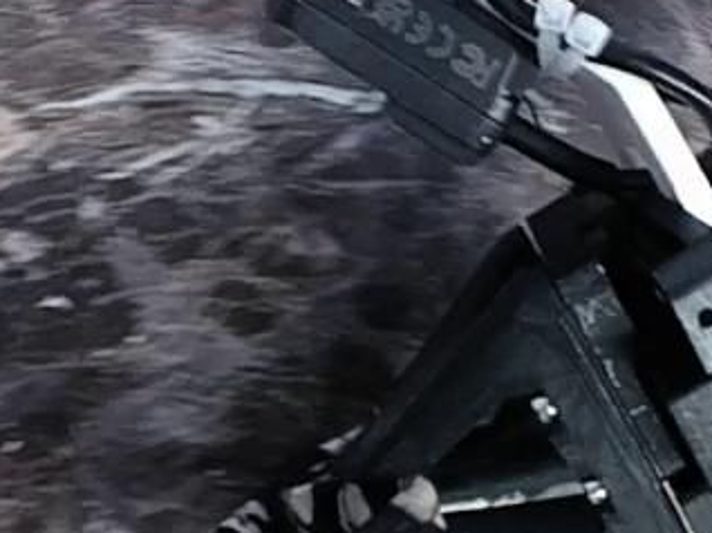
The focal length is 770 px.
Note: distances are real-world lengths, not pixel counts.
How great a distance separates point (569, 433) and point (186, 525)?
0.316 feet

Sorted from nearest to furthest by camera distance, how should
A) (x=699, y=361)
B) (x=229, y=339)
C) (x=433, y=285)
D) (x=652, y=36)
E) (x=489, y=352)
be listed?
(x=699, y=361) < (x=489, y=352) < (x=229, y=339) < (x=433, y=285) < (x=652, y=36)

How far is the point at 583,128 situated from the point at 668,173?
0.473 feet

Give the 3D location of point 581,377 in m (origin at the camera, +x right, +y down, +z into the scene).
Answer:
(0.040, 0.020, 0.133)

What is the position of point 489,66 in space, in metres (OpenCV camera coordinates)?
(0.023, -0.035, 0.130)

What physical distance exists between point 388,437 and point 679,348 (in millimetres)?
61

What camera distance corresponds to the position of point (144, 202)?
0.629ft

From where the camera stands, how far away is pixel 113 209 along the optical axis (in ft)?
0.616

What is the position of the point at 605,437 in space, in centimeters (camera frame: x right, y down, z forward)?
(4.6, 3.2, 13.5)

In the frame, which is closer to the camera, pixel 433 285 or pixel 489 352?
pixel 489 352

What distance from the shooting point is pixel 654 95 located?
129mm

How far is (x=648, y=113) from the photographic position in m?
0.128

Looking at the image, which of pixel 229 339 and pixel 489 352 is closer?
pixel 489 352

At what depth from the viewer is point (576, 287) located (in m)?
0.130

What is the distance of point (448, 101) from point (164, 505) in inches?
4.56

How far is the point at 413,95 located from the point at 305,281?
0.275 ft

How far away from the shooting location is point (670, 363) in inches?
4.93

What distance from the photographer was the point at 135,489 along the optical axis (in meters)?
0.175

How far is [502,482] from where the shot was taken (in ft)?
0.525

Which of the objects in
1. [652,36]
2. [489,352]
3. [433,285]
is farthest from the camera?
[652,36]

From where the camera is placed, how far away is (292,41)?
22.1 cm

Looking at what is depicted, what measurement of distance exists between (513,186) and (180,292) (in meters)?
0.114
